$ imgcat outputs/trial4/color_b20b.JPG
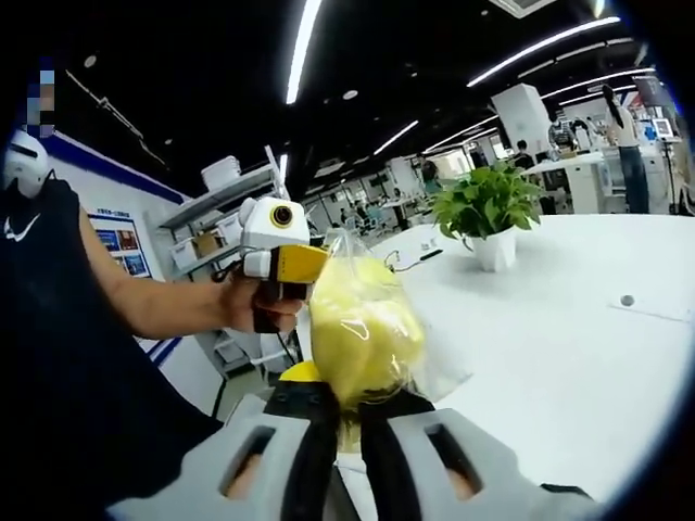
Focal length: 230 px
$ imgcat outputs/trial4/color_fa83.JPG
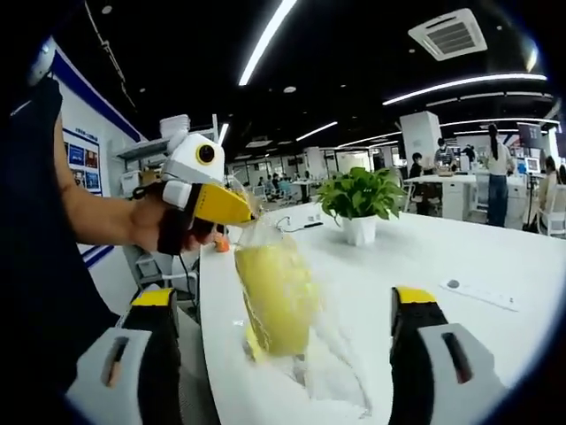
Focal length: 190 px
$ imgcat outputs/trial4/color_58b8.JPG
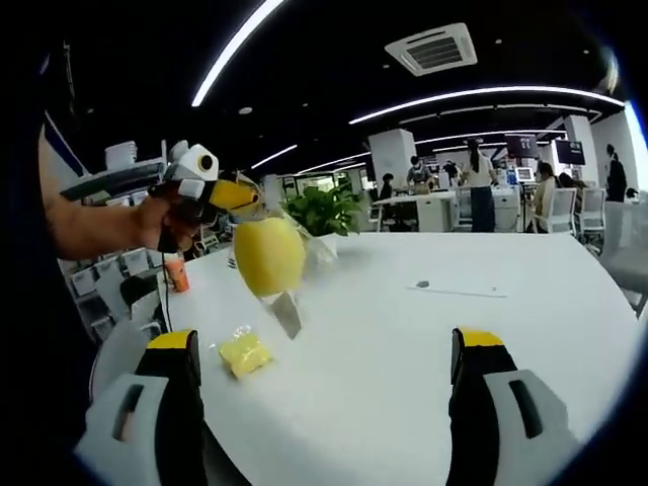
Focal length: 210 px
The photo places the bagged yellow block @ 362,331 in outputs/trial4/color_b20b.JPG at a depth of 0.077 m.
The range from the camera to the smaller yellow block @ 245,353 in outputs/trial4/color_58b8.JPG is 0.347 m.
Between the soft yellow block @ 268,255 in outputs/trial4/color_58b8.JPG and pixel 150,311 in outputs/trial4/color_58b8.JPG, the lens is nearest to the soft yellow block @ 268,255 in outputs/trial4/color_58b8.JPG.
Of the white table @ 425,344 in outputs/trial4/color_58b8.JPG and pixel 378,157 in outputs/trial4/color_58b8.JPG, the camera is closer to the white table @ 425,344 in outputs/trial4/color_58b8.JPG.
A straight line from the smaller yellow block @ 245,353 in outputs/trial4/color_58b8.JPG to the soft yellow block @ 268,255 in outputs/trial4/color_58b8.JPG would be 0.281 m long.
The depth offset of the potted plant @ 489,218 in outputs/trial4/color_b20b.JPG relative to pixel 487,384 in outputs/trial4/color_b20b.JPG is 0.184 m.
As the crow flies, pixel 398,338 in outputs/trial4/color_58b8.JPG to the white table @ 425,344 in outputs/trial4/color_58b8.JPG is 0.058 m.
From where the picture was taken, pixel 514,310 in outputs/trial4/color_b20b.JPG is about 0.415 m away.
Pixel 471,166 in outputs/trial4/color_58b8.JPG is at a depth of 2.113 m.
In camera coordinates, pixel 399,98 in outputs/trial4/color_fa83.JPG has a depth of 2.993 m.
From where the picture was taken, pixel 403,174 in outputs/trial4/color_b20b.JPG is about 5.596 m away.
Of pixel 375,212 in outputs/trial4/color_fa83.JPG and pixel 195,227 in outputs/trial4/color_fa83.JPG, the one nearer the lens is pixel 195,227 in outputs/trial4/color_fa83.JPG.
